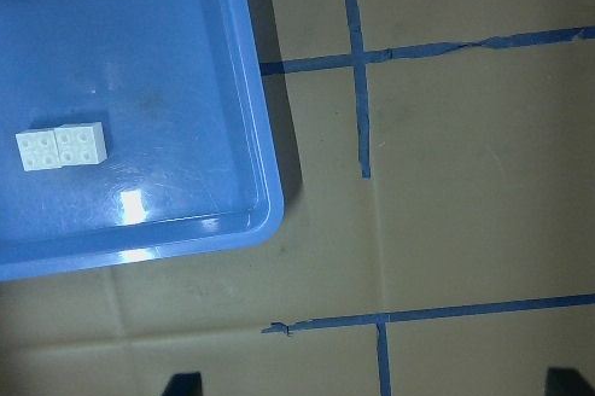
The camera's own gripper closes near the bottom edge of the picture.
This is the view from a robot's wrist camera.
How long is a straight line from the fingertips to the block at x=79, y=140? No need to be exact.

About 383 millimeters.

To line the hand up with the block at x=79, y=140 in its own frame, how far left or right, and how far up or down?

Left by 219 millimeters and up by 56 millimeters.

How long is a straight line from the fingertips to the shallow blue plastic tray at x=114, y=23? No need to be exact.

About 394 millimeters.

